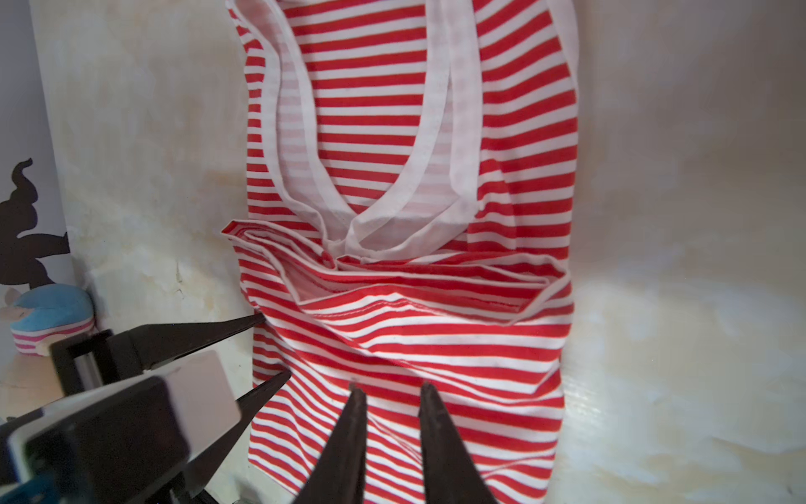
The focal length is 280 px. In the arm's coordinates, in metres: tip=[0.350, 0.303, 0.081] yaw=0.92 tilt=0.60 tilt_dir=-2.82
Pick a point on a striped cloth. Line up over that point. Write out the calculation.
Striped cloth: pixel (457, 317)
Spot straight below the gripper: (436, 341)
Gap right in the image ≈ 0.010 m
Gap up in the image ≈ 0.012 m
Image right, in the arm's axes = (cos(yaw), sin(yaw)) = (cos(0.92), sin(0.92)) = (0.606, 0.796)
Image up, in the arm's axes = (-sin(yaw), cos(yaw)) = (-0.796, 0.606)
Move = gap right × image right + gap up × image up = 0.010 × (0.606, 0.796) + 0.012 × (-0.796, 0.606) = (-0.003, 0.015) m
New position = tip + move = (0.350, 0.303) + (-0.003, 0.015) = (0.347, 0.318) m
Length of the move = √((-0.003)² + 0.015²) = 0.015 m
Lined up to begin with (within 0.02 m)? 0.015 < 0.02, so yes
